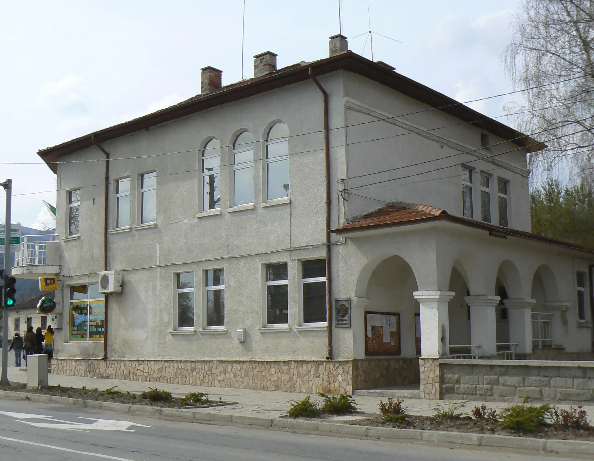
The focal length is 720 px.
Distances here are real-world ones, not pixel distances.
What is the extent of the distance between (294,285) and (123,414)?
17.5 ft

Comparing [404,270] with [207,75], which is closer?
[404,270]

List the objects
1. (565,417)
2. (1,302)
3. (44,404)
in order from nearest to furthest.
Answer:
1. (565,417)
2. (44,404)
3. (1,302)

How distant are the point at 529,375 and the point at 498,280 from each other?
799cm

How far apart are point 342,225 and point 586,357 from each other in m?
10.3

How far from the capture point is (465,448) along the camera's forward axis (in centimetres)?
984

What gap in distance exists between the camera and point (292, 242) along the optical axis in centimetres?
1777

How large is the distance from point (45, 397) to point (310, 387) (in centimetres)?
625

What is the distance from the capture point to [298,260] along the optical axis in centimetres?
1769

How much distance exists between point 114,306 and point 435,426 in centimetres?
1373

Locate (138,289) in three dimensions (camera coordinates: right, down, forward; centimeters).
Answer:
(-477, 178, 2155)

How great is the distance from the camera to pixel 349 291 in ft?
54.2

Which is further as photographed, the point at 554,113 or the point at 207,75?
the point at 207,75

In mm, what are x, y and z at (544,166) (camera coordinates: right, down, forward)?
(6481, -1676, 18703)

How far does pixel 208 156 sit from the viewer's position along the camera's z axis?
66.5ft

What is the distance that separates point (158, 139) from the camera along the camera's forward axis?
21.5 metres

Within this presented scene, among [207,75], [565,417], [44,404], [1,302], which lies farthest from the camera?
[207,75]

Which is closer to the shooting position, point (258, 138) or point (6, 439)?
point (6, 439)

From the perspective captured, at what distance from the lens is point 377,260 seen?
53.7 feet

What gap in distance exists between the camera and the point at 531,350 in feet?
60.4

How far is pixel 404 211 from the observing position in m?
16.2

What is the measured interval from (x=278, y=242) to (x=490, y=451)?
31.1 ft

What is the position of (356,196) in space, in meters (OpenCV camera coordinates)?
(1.44, -0.81, 17.14)
